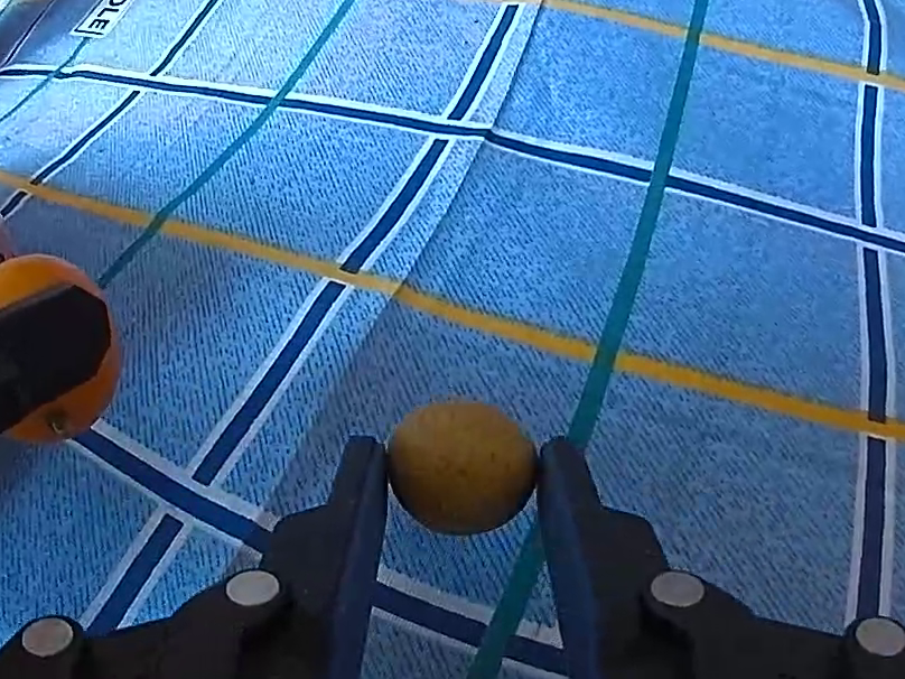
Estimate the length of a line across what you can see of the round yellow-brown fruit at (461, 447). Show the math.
Actual span ≈ 2.4 cm
Edges: (461, 399), (461, 535)
Span in the image = 535 - 399 = 136 px
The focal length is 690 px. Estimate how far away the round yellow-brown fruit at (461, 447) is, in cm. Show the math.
Distance = focal length * actual span / span in the image = 690 * 2.4 / 136 = 12.2 cm
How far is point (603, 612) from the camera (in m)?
0.07
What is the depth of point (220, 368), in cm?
17.7
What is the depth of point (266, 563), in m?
0.08
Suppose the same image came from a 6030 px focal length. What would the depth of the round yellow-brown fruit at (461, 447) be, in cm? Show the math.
Distance = focal length * actual span / span in the image = 6030 * 2.4 / 136 = 106.4 cm
